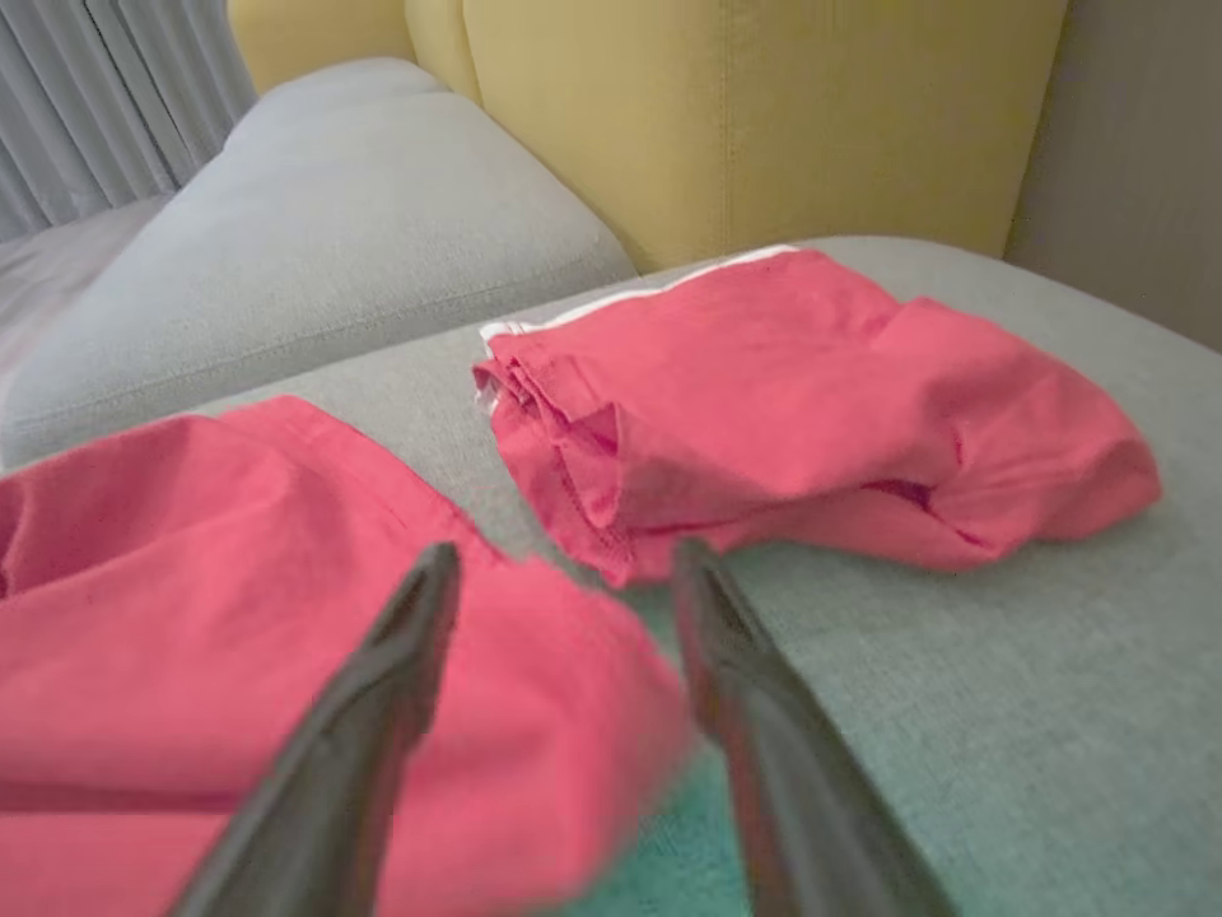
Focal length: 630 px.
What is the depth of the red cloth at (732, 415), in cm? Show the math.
Physical span ≈ 18.5 cm
Edge pixels: (493, 426), (1108, 398)
Apparent span = √((1108 - 493)² + (426 - 398)²) = 616 px
Distance from the camera = focal length · physical span / apparent span = 630 · 18.5 / 616 = 18.9 cm
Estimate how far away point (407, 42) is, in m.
2.177
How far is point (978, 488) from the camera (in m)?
0.156
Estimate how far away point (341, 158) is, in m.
0.800
